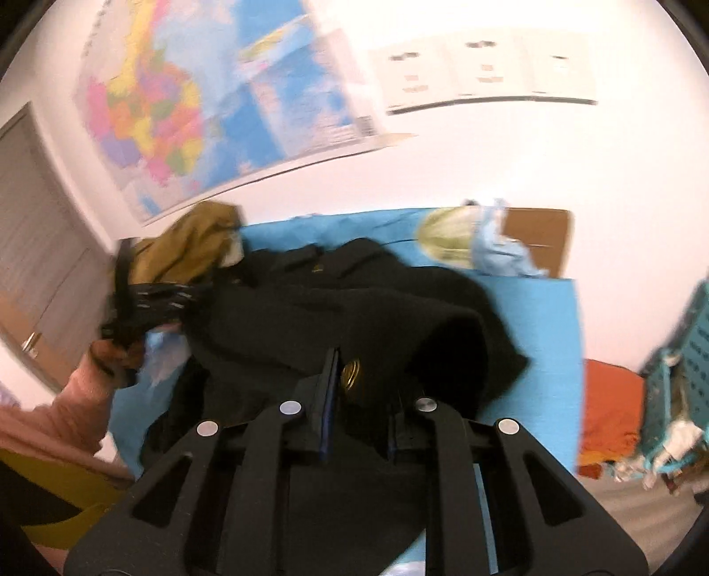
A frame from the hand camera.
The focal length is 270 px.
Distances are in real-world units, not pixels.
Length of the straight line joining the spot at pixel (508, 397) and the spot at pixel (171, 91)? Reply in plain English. distance from the spot at pixel (508, 397) to the spot at pixel (171, 91) is roughly 26.6 inches
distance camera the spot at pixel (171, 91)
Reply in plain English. In camera coordinates, the spot at pixel (171, 91) has a depth of 13.1 inches.
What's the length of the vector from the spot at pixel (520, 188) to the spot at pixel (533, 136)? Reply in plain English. A straight line from the spot at pixel (520, 188) to the spot at pixel (533, 136) would be 2.8 inches long.
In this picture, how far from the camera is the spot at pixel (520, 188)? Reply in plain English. Seen from the camera, the spot at pixel (520, 188) lies at a depth of 10.9 inches.
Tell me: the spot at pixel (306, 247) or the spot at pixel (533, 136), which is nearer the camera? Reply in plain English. The spot at pixel (306, 247) and the spot at pixel (533, 136) differ in depth, and the closer of them is the spot at pixel (533, 136).
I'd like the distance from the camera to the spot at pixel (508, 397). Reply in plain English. The spot at pixel (508, 397) lies at roughly 7.5 inches from the camera.
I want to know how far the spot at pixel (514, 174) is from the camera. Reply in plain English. In this image, the depth of the spot at pixel (514, 174) is roughly 10.6 inches.
